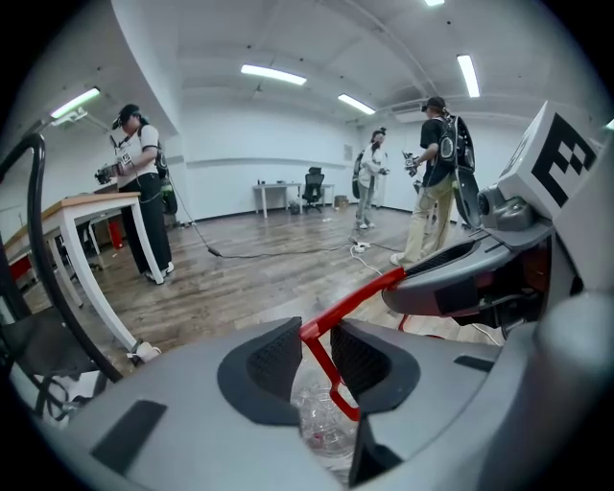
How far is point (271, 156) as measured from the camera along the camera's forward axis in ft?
11.949

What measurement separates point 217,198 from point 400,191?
18.271ft

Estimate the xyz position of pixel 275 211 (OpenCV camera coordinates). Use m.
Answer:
(-1.119, -1.078, 4.291)

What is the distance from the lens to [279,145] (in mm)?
3621

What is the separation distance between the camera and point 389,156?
4.196 m

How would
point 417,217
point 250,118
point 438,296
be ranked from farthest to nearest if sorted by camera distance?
point 250,118 → point 417,217 → point 438,296

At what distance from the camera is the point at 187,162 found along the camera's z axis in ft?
8.445

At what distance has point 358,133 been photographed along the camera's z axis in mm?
4789

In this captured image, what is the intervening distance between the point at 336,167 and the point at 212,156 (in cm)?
399.4

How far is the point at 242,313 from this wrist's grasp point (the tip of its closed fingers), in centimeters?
81.4

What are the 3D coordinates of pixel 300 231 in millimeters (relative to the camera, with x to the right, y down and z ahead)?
(-182, -234, 2216)

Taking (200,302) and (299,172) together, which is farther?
(299,172)

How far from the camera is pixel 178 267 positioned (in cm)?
117.1

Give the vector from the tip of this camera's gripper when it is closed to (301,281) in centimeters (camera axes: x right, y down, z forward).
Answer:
(-8.7, 19.8, 92.3)

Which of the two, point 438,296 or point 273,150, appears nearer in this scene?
point 438,296

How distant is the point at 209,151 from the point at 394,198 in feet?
18.707

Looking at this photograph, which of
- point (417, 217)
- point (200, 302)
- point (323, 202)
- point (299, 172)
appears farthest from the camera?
point (323, 202)

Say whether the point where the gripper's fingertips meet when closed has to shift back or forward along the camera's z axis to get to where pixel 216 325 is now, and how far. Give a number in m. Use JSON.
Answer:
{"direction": "forward", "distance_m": 0.526}

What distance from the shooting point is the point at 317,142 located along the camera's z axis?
13.615 feet

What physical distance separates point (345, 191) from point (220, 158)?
4.484m

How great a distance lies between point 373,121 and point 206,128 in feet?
17.370

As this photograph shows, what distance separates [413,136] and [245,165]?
16.596ft

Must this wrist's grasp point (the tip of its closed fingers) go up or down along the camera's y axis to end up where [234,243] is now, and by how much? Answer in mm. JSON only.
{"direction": "up", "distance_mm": 102}

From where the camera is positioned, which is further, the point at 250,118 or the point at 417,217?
the point at 250,118

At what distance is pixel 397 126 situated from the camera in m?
3.544

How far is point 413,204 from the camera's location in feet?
13.372

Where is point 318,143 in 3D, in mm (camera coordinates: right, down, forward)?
(174, -3381, 4171)
